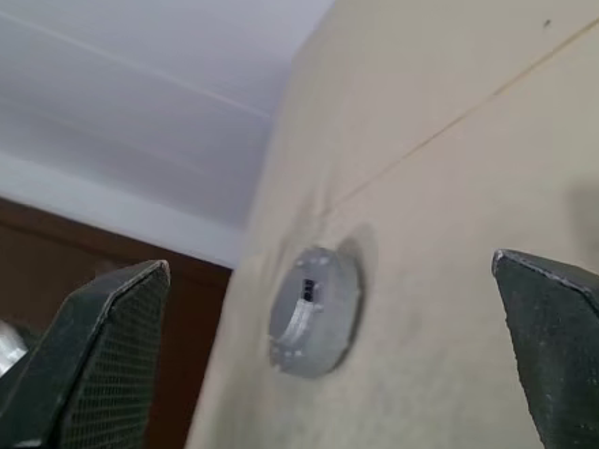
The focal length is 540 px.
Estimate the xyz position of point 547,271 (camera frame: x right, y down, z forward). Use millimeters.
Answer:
(39, 7, 85)

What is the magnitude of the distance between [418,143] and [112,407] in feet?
0.87

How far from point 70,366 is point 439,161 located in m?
0.24

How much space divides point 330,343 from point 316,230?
6.38 inches

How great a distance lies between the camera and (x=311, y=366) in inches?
12.17

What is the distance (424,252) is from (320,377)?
0.11 meters

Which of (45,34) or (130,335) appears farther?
(45,34)

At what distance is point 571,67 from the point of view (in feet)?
0.67

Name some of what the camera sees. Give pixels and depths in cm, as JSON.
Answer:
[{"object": "lid", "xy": [316, 312], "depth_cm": 30.1}]

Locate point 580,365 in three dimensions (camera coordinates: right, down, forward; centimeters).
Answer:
(3.9, 1.9, 7.5)

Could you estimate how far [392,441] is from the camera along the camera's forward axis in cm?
23.5

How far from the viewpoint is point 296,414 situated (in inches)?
13.65

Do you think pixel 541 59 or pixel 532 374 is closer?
pixel 532 374

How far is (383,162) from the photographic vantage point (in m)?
0.35

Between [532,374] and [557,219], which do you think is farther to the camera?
[557,219]

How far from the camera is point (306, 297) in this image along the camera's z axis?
30.9 cm

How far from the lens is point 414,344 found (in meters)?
0.24

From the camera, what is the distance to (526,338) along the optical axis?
0.303ft
